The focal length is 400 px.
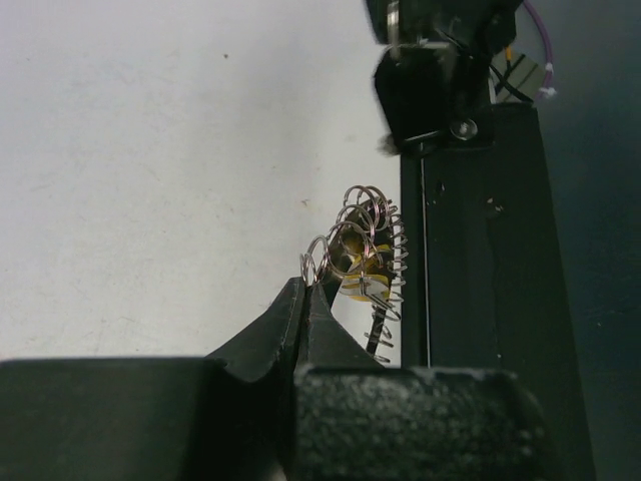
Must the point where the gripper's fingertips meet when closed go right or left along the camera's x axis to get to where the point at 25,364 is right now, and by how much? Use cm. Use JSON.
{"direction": "left", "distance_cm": 2.0}

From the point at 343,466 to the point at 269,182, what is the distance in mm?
448

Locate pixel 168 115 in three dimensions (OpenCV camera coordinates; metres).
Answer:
(-0.198, -0.170, 0.517)

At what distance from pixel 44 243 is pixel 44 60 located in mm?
307

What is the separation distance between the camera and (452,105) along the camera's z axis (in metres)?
0.465

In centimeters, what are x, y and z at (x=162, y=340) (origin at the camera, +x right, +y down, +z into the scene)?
(-16.2, 9.9, 40.8)

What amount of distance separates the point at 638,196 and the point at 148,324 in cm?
53.5

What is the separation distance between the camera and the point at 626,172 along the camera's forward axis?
42.1 cm

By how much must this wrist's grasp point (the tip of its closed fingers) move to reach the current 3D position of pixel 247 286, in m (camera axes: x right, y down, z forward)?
(-0.070, 0.027, 0.271)

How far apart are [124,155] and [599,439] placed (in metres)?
0.588

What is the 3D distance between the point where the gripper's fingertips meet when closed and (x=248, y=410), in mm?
102

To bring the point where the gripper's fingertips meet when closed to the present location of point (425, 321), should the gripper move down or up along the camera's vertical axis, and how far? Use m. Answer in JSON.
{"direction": "down", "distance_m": 0.058}

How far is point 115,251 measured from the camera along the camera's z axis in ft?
1.483

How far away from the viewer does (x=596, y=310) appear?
37.3cm

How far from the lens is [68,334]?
1.382 ft

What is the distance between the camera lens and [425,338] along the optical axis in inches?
15.02

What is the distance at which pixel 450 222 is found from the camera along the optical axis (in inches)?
16.58

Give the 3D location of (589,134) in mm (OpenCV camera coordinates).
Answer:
(308, -125, 442)

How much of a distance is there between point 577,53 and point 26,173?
718mm

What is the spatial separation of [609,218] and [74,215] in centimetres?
60.4

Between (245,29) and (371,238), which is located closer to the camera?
(371,238)

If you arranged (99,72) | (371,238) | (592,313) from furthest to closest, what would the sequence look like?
(99,72), (592,313), (371,238)

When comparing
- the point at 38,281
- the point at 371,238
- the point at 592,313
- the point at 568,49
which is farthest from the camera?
the point at 568,49

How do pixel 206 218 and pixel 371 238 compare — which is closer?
pixel 371 238

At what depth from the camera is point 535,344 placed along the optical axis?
367 mm

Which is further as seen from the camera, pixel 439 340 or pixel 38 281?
pixel 38 281

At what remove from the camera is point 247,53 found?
543 millimetres
